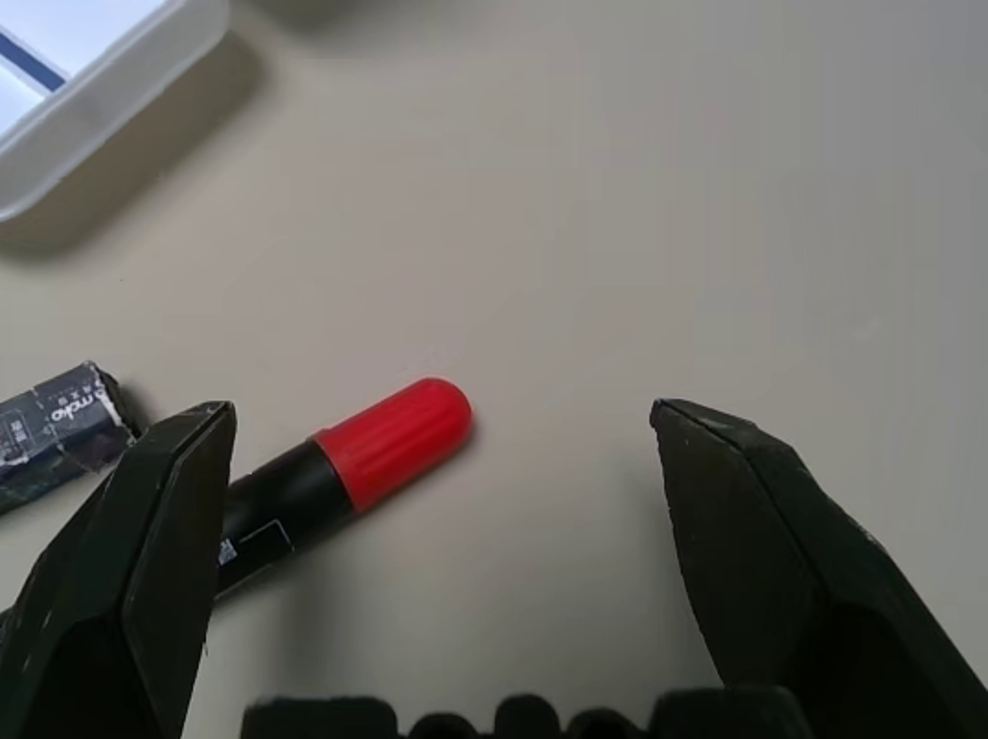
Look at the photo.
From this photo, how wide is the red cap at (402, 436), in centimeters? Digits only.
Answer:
1.7
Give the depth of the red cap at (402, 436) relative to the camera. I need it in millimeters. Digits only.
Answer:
150
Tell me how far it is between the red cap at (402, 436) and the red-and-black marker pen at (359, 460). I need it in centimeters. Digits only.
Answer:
1.0
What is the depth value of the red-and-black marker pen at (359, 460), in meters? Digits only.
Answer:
0.146
